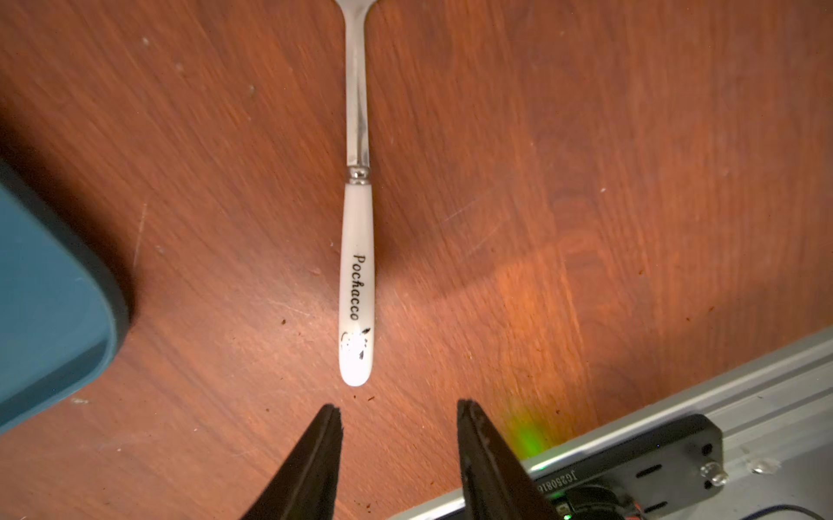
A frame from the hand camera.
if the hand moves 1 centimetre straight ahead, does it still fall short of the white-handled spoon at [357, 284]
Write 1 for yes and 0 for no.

1

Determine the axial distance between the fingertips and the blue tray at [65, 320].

About 0.9 inches

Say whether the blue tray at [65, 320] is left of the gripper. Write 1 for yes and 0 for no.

1

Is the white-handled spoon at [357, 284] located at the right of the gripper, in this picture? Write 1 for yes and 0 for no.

0

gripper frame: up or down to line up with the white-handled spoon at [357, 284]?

Up

